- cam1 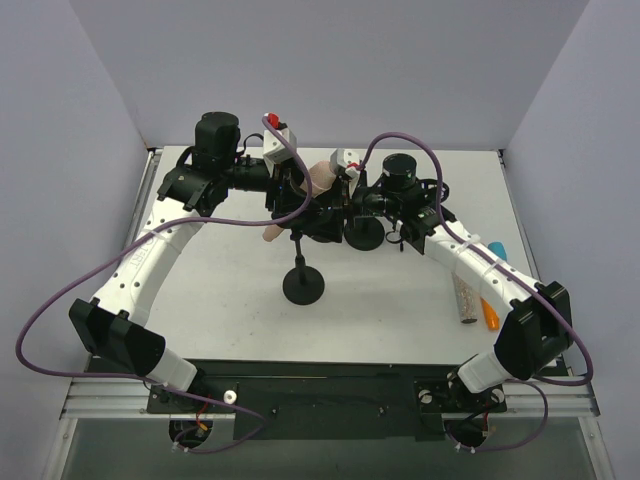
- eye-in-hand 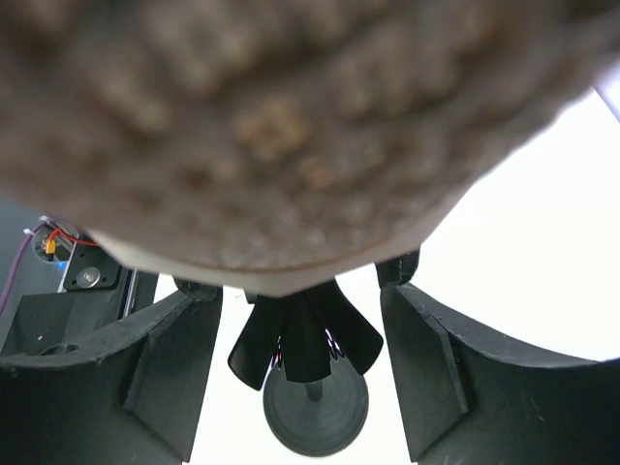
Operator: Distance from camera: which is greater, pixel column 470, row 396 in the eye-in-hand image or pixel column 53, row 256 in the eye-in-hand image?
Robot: Pixel column 53, row 256 in the eye-in-hand image.
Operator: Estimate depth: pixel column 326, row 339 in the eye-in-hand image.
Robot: 13.5 cm.
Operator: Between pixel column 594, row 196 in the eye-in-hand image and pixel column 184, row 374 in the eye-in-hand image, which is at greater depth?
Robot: Pixel column 594, row 196 in the eye-in-hand image.
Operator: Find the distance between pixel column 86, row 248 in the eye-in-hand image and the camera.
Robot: 51.8 cm.
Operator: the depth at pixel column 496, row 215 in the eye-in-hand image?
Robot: 51.8 cm.
